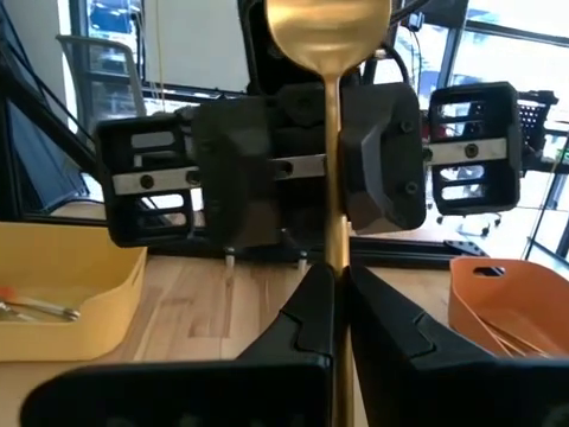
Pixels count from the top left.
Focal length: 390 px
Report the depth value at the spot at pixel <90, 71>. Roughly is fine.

279 cm

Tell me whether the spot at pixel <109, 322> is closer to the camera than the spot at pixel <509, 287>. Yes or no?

Yes

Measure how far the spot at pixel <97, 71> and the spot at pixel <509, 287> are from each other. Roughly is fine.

302 cm

